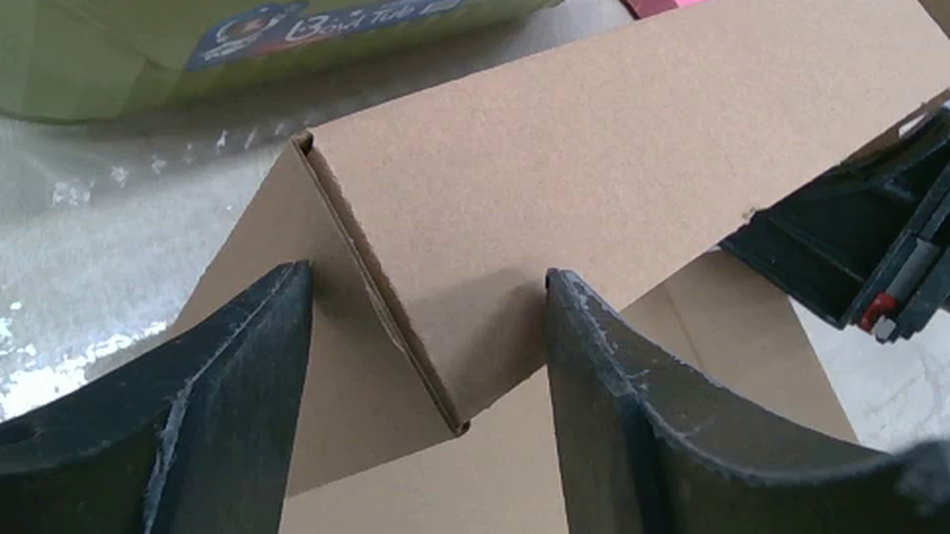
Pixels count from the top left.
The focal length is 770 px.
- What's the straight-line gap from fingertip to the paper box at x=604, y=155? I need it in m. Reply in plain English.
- The paper box at x=604, y=155 is located 0.052 m from the end effector's fingertips.
